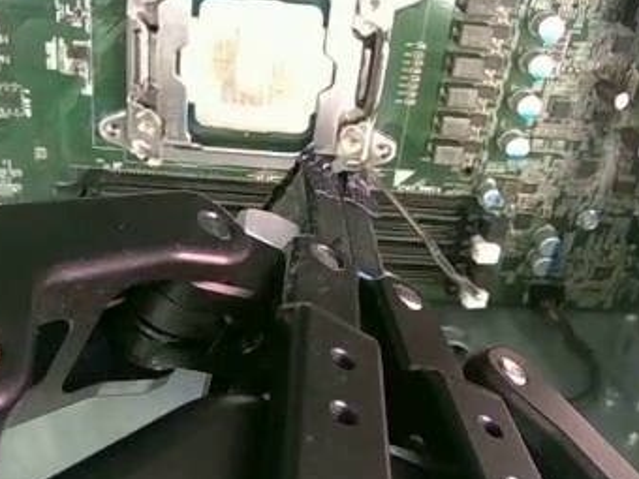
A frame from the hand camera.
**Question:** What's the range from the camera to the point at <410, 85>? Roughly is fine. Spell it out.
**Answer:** twenty-five centimetres

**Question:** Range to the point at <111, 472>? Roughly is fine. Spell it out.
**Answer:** seven centimetres

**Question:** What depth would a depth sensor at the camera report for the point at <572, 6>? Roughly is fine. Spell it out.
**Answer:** twenty-four centimetres

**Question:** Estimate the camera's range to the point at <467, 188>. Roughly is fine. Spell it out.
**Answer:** twenty-eight centimetres

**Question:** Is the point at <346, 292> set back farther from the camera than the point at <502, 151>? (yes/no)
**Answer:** no

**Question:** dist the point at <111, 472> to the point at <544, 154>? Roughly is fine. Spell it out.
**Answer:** twenty-three centimetres

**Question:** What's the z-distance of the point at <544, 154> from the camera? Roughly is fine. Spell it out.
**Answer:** twenty-seven centimetres

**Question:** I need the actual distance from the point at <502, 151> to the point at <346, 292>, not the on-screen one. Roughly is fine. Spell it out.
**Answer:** sixteen centimetres

